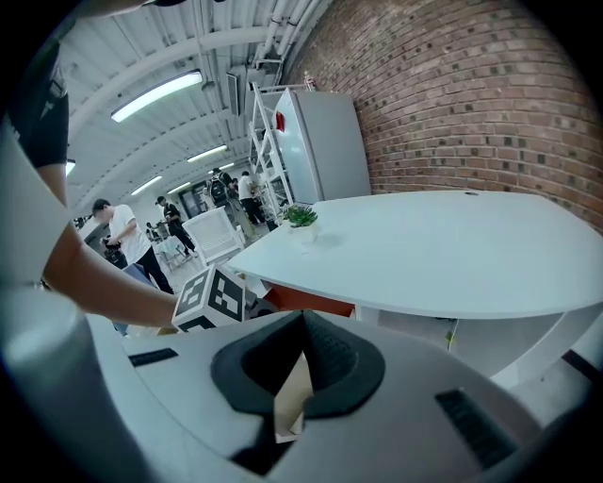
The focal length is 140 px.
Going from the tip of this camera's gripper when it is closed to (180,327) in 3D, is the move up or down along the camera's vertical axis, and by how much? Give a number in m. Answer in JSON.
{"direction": "down", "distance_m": 0.042}

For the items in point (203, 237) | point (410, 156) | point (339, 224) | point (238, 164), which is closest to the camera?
point (339, 224)

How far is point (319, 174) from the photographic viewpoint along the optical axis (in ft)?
3.11

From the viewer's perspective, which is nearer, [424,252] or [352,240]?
[424,252]

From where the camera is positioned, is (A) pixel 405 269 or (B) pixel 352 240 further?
(B) pixel 352 240

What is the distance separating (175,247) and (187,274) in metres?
0.88

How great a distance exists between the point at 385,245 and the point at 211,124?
4145 millimetres

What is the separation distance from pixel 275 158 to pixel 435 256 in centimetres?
147.0

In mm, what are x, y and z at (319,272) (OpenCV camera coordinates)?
(29, 56, 244)

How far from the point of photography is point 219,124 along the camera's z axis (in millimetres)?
2721

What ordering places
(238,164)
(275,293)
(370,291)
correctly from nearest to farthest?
(370,291)
(275,293)
(238,164)

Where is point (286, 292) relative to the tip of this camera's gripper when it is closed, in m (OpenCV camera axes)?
(-0.045, 0.117, 0.333)

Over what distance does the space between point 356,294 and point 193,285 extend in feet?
0.68

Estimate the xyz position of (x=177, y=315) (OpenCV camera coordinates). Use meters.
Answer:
(-0.135, 0.081, 0.113)

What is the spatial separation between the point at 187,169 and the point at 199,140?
1264 millimetres

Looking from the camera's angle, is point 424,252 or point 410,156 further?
point 410,156

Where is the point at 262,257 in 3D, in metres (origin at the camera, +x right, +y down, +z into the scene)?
(-0.105, 0.045, 0.359)

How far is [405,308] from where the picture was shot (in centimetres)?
13.9

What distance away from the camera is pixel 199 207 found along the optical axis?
177.72 inches

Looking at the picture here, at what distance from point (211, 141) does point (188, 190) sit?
6.408 ft

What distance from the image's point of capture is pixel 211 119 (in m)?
2.29

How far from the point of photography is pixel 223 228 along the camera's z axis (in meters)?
1.41

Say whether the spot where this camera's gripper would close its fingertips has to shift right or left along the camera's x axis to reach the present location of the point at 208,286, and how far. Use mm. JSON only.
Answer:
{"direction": "left", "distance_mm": 92}

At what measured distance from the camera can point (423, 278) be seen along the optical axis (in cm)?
16.0

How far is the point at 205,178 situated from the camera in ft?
14.35

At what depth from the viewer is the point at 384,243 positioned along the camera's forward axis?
0.858 ft

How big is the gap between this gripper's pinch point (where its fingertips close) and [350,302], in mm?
110
